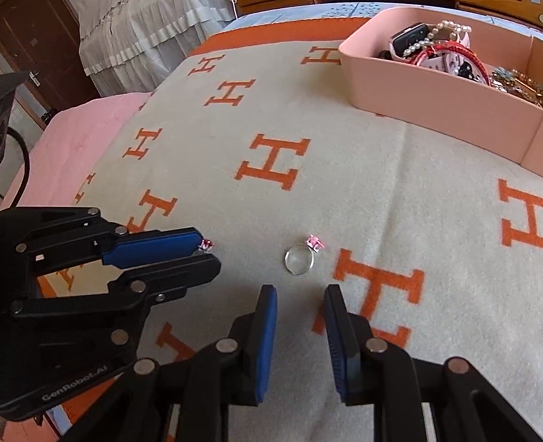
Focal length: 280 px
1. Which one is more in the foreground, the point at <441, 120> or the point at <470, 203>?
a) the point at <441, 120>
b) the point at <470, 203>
b
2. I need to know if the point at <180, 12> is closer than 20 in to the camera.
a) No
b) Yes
a
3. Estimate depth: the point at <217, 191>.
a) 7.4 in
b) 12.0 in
a
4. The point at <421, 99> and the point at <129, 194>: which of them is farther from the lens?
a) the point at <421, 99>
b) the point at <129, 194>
b
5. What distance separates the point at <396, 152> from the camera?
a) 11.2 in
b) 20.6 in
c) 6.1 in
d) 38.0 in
c
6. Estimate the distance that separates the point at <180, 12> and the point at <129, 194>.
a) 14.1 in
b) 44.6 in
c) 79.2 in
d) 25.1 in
b
